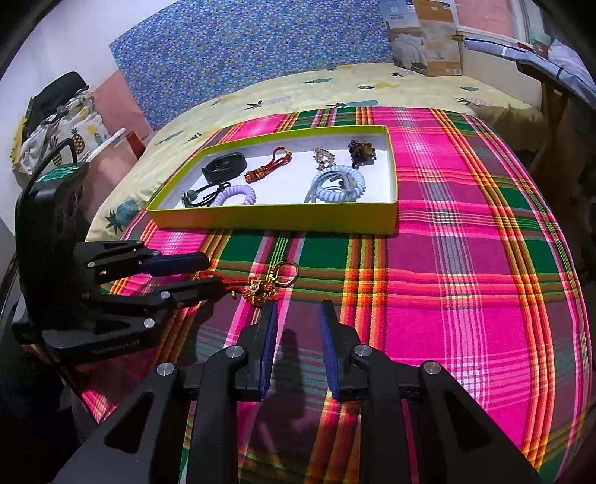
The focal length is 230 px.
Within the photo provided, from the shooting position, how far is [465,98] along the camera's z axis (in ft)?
1.829

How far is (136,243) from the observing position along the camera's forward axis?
0.562 ft

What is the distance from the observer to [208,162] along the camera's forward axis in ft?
1.100

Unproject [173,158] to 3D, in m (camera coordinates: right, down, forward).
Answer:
(-0.409, -0.304, 0.636)

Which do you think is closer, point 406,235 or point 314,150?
point 406,235

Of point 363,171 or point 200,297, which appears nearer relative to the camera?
point 200,297

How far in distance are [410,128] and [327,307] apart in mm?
318

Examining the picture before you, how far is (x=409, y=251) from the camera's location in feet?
0.520

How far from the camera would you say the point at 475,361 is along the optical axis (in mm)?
96

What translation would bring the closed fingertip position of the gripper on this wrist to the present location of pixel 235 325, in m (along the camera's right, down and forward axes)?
(-0.045, 0.018, 0.026)

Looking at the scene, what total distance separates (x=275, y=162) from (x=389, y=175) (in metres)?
0.137

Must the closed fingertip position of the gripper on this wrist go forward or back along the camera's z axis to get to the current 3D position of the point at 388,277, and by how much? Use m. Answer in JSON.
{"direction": "forward", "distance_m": 0.021}

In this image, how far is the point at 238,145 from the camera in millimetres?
306

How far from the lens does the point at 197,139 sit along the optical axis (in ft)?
2.327

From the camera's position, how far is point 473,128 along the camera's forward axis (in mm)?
254

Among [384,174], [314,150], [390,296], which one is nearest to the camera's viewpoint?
[390,296]

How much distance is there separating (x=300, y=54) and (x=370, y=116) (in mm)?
1197

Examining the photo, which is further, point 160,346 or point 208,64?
point 208,64

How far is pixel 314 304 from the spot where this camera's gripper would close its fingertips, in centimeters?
2.6

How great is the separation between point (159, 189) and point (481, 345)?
0.471 meters

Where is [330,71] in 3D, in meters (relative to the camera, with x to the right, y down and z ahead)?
(0.201, -1.068, 1.056)

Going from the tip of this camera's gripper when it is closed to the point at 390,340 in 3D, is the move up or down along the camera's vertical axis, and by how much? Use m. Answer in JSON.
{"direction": "down", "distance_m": 0.018}

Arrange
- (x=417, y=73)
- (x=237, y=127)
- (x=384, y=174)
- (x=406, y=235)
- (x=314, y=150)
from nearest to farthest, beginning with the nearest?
1. (x=406, y=235)
2. (x=384, y=174)
3. (x=314, y=150)
4. (x=237, y=127)
5. (x=417, y=73)

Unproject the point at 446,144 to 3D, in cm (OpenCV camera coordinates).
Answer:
(20.3, -14.3, 23.8)

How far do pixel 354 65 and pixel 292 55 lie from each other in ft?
1.279

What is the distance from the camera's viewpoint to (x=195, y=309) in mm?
171

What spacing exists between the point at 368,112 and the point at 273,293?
361 millimetres
